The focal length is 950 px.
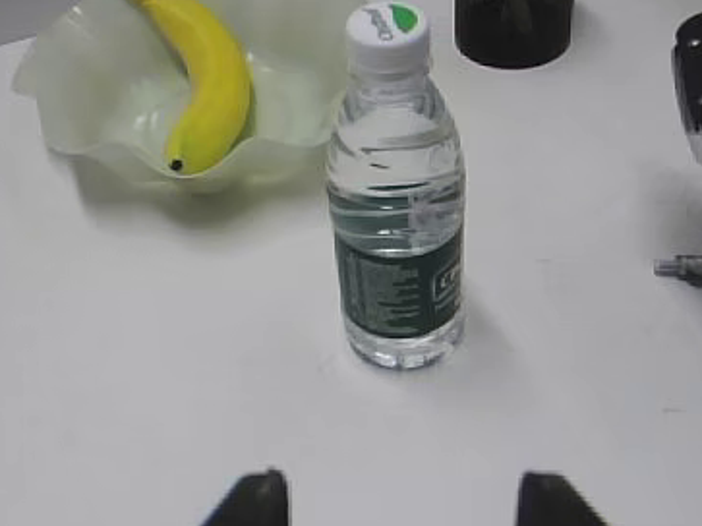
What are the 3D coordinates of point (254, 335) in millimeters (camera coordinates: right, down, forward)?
(-48, 36, 473)

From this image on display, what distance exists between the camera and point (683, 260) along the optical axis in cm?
48.0

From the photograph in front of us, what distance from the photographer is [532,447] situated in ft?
1.359

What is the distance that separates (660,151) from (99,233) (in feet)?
1.061

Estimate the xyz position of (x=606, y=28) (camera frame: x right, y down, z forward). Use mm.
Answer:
(173, -159, 647)

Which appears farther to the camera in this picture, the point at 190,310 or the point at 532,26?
the point at 532,26

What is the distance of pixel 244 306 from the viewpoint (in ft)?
1.599

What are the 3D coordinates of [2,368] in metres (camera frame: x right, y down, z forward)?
(-0.169, 0.052, 0.470)

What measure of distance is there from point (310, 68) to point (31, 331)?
24.8 centimetres

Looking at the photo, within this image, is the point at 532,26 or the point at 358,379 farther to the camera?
the point at 532,26

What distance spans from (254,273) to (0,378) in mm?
133

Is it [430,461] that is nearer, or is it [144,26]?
[430,461]

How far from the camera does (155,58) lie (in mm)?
629

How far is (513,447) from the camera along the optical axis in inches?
16.34

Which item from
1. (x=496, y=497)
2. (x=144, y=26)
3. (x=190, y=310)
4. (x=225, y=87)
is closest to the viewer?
(x=496, y=497)

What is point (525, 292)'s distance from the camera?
0.479 meters

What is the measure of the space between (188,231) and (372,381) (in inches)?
5.94

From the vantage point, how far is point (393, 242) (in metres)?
0.391

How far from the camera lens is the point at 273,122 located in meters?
0.596

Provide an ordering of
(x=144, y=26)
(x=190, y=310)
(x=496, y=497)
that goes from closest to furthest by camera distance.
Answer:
1. (x=496, y=497)
2. (x=190, y=310)
3. (x=144, y=26)

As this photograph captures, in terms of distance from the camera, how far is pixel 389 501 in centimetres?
40.1

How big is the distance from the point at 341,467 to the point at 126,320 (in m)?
0.144
